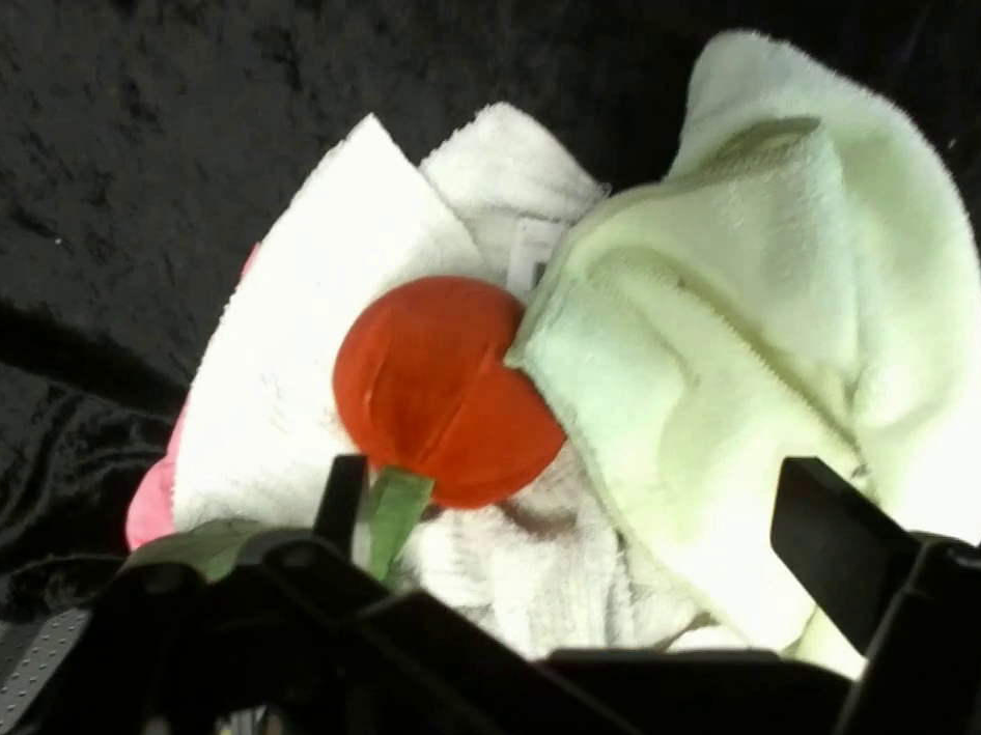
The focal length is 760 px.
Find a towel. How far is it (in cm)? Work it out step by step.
Pixel: (753, 333)
Edge pixels: (650, 554), (940, 161)
Apparent size = √((940 - 650)² + (554 - 161)²) = 488 px
Actual size ≈ 15.5 cm
Depth = focal length · actual size / apparent size = 760 · 15.5 / 488 = 24.1 cm
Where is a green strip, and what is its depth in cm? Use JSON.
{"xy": [402, 490], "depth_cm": 25.0}
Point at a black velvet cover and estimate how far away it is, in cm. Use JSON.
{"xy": [43, 153], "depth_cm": 31.2}
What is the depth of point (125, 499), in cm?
36.6
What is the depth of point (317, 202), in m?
0.29
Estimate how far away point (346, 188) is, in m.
0.28
